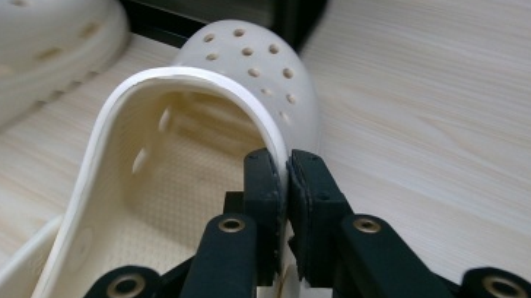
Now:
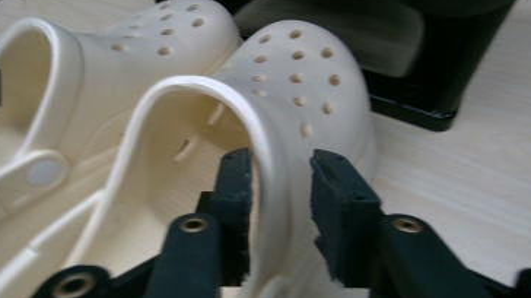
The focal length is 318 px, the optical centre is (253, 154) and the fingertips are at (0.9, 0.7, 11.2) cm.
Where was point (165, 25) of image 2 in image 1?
out of view
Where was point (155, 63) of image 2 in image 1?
[8, 14]
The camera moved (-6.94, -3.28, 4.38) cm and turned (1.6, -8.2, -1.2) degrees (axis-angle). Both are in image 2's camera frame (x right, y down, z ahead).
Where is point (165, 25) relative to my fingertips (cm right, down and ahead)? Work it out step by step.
Match in image 1: out of view, so can't triangulate
Depth ≈ 21.1 cm
Right of the camera = (x − centre x) × depth / focal length = (165 − 253) × 21.1 / 318 = -5.8 cm
Down from the camera = (y − centre y) × depth / focal length = (25 − 154) × 21.1 / 318 = -8.6 cm
From the fingertips = (right, down, depth) − fingertips = (-5.8, -8.6, 21.1) − (0.9, 0.7, 11.2) = (-6.7, -9.3, 9.9) cm
If I closed now, would that point be between the fingertips? no
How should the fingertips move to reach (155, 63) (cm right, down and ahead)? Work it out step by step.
Match in image 1: (8, 14)
Lens distortion: small
Corrected for the turn = (8, 14) rotated by (-1.6, 8.2, 1.2) degrees = (78, 32)
Parallax in x = 78 − 155 = -77 px
Pixels from centre = 78 − 253 = -175 px
Depth = (focal length × move right − pixels from centre × move ahead) / parallax = (318 × (-6.94) − (-175) × 4.38) / (-77) = (-2206.92 − (-766.5)) / (-77) = -1440.42 / (-77) = 18.7 cm
Right of the camera = (x − centre x) × depth / focal length = (155 − 253) × 18.7 / 318 = -5.8 cm
Down from the camera = (y − centre y) × depth / focal length = (63 − 154) × 18.7 / 318 = -5.4 cm
From the fingertips = (right, down, depth) − fingertips = (-5.8, -5.4, 18.7) − (0.9, 0.7, 11.2) = (-6.7, -6.1, 7.5) cm
If I closed now, would that point be between the fingertips? no
